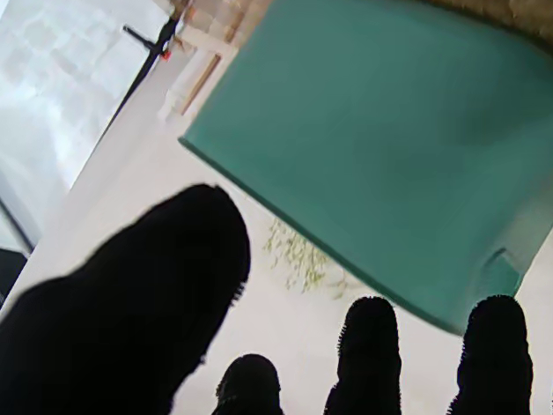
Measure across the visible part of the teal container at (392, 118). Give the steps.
Physical size ≈ 14.0 cm
Edges: (324, 250), (477, 21)
Apparent size = √((477 − 324)² + (250 − 21)²) = 275 px
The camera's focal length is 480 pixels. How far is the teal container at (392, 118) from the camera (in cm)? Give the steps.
Depth = focal length × physical size ÷ apparent size = 480 × 14.0 ÷ 275 = 24.4 cm
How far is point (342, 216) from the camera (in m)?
0.249
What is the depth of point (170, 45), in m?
1.088
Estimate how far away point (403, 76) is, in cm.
25.6
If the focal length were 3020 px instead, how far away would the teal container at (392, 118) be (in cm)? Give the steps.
Depth = focal length × physical size ÷ apparent size = 3020 × 14.0 ÷ 275 = 153.7 cm
